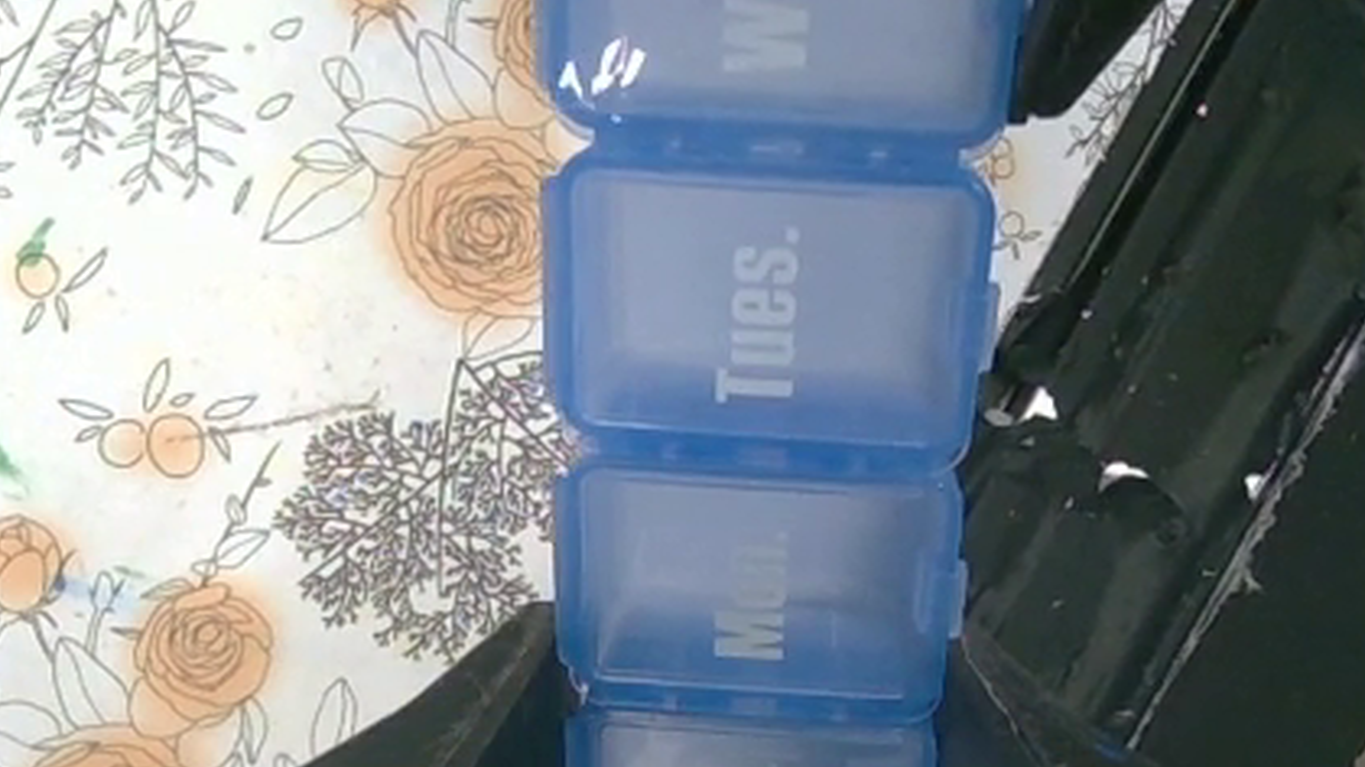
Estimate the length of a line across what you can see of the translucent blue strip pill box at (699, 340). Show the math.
Real size: about 4.0 cm
Edge pixels: (547, 332), (981, 357)
Size in pixels = sqrt((981 - 547)^2 + (357 - 332)^2) = 435 px
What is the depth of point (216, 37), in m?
0.251
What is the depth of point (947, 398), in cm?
11.9
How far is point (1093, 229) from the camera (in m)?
0.287
